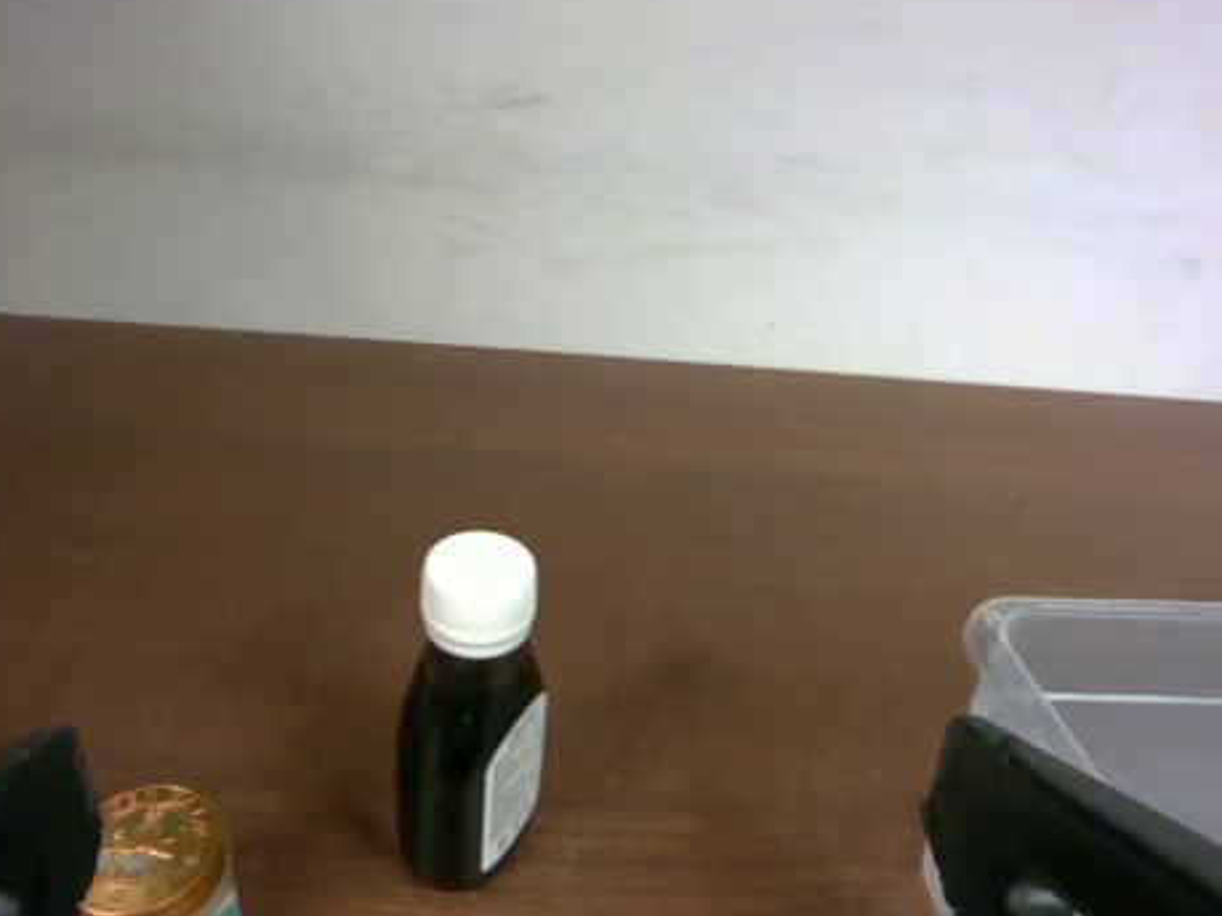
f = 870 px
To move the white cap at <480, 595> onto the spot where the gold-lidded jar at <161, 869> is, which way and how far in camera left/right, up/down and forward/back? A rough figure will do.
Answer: left: 3 inches, down: 3 inches, back: 0 inches
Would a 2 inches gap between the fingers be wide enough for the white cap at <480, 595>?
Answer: yes
